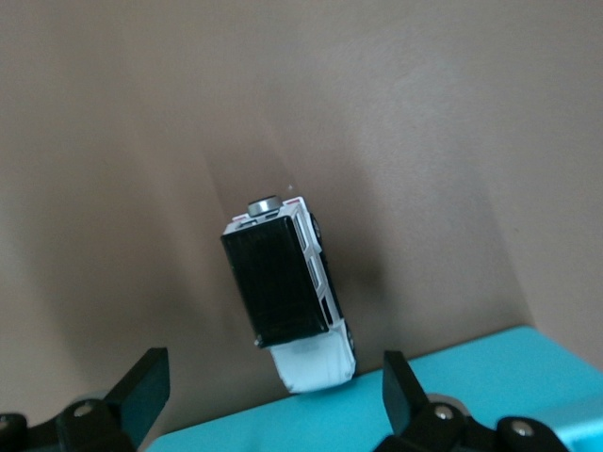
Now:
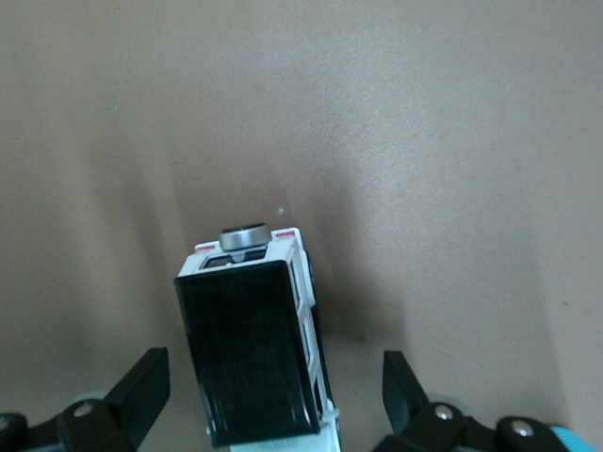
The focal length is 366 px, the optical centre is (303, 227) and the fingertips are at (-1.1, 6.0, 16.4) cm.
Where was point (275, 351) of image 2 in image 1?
[291, 277]
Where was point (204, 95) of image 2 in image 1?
[226, 111]
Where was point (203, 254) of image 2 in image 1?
[237, 222]
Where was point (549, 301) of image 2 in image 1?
[504, 230]
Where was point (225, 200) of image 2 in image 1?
[249, 184]
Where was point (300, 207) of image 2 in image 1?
[304, 184]
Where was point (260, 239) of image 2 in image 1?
[274, 205]
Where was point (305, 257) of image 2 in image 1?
[309, 216]
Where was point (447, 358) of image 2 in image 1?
[432, 285]
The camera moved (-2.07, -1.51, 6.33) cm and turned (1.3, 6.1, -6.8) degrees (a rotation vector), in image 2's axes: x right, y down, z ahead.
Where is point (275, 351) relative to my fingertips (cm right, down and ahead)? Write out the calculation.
Match in image 1: (291, 277)
Lens distortion: small
Corrected for the turn = (291, 277) rotated by (-1.3, -6.1, 6.8) degrees = (245, 282)
Shift in y = 282 - 351 = -69 px
Pixels from centre = 282 - 227 = 55 px
Depth = (focal length * move down - pixels from centre * move ahead) / shift = (366 * (-1.51) - 55 * 6.33) / (-69) = (-552.66 - 348.15) / (-69) = -900.81 / (-69) = 13.1 cm
Right of the camera = (x - centre x) * depth / focal length = (275 - 303) * 13.1 / 366 = -1.0 cm
Down from the camera = (y - centre y) * depth / focal length = (351 - 227) * 13.1 / 366 = 4.4 cm
Offset = (right, down, depth) - fingertips = (-1.0, 4.4, 13.1) - (-1.1, 6.0, 16.4) = (0.1, -1.6, -3.3) cm
Between the fingers? no
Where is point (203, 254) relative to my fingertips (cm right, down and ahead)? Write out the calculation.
Match in image 1: (237, 222)
Lens distortion: small
Corrected for the turn = (237, 222) rotated by (-1.3, -6.1, 6.8) degrees = (197, 220)
Shift in y = 220 - 254 = -34 px
Pixels from centre = 220 - 227 = -7 px
Depth = (focal length * move down - pixels from centre * move ahead) / shift = (366 * (-1.51) - (-7) * 6.33) / (-34) = (-552.66 - (-44.31)) / (-34) = -508.35 / (-34) = 15.0 cm
Right of the camera = (x - centre x) * depth / focal length = (203 - 303) * 15.0 / 366 = -4.1 cm
Down from the camera = (y - centre y) * depth / focal length = (254 - 227) * 15.0 / 366 = 1.1 cm
Offset = (right, down, depth) - fingertips = (-4.1, 1.1, 15.0) - (-1.1, 6.0, 16.4) = (-3.0, -4.9, -1.4) cm
Between the fingers? no
